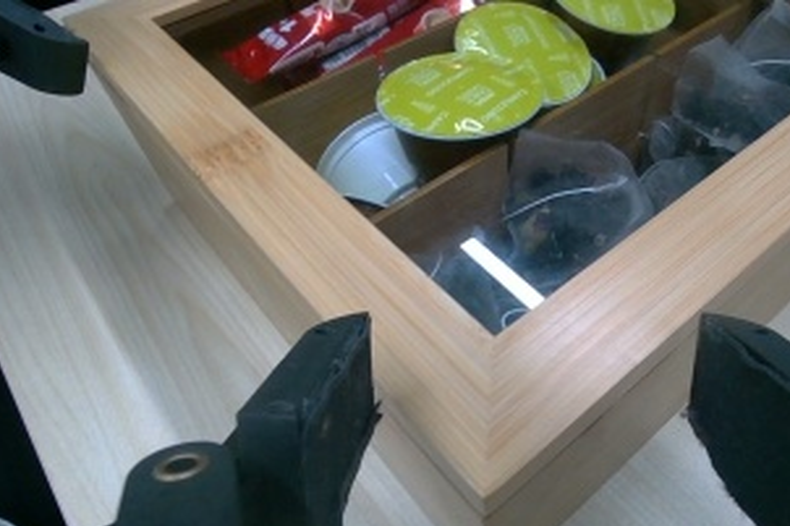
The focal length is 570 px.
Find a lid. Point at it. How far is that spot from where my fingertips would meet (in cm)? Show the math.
Where the fingertips would meet: at (528, 346), depth ≈ 11.2 cm
Lid: at (459, 95), depth ≈ 17.5 cm
Ahead = object depth - fingertip depth = 17.5 - 11.2 = 6.3 cm
Right of the fingertips ≈ -1.6 cm
Down from the fingertips ≈ -7.4 cm
Total distance = √(ahead² + right² + down²) = √(6.3² + (-1.6)² + (-7.4)²) = 9.8 cm
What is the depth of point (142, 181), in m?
0.280
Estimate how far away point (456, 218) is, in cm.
17.5
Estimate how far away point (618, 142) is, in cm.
21.4
